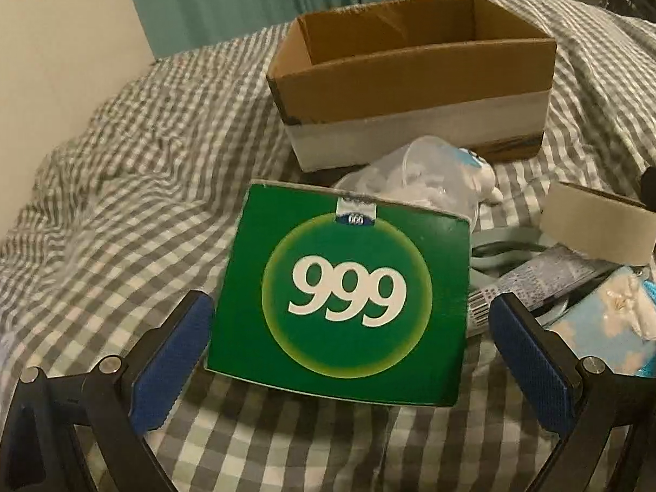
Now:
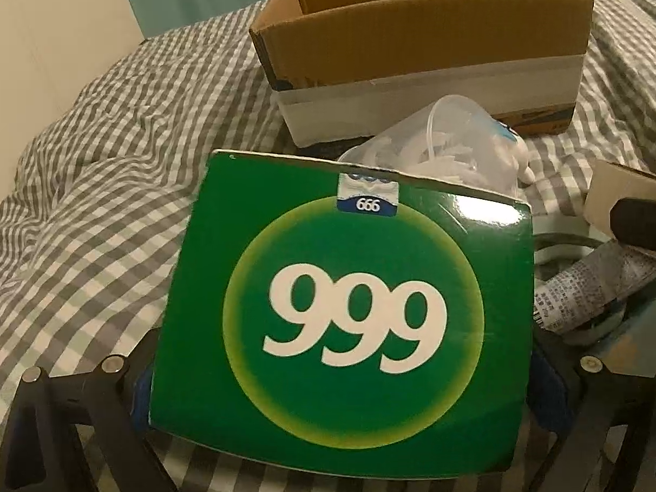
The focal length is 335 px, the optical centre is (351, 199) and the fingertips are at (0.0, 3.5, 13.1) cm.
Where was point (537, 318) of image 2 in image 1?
[484, 305]
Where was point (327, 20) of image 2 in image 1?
[330, 71]
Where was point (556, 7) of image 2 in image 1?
[525, 52]
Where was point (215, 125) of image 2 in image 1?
[230, 149]
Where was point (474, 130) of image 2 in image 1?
[444, 162]
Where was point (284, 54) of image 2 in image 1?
[294, 97]
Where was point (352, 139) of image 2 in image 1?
[349, 166]
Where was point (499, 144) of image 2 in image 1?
[465, 172]
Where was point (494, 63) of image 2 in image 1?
[468, 103]
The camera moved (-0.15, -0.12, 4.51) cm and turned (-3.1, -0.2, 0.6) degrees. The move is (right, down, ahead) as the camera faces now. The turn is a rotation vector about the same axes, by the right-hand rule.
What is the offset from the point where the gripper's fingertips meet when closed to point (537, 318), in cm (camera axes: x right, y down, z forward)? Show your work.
Same point in image 1: (484, 305)
Lens distortion: too large to triangulate
Depth by eye ≈ 10.7 cm
Right of the camera ≈ 7.1 cm
Down from the camera ≈ 4.5 cm
Offset = (right, down, depth) − fingertips = (7.1, 4.5, 10.7) − (0.0, 3.5, 13.1) = (7.1, 1.0, -2.4) cm
If I closed now, would that point be between the fingertips? no
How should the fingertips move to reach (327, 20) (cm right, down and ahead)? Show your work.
Same point in image 1: (330, 71)
Lens distortion: too large to triangulate
Depth by eye ≈ 15.6 cm
Right of the camera ≈ -1.2 cm
Down from the camera ≈ -9.3 cm
Offset = (right, down, depth) − fingertips = (-1.2, -9.3, 15.6) − (0.0, 3.5, 13.1) = (-1.2, -12.8, 2.5) cm
If I closed now, would that point be between the fingertips? no
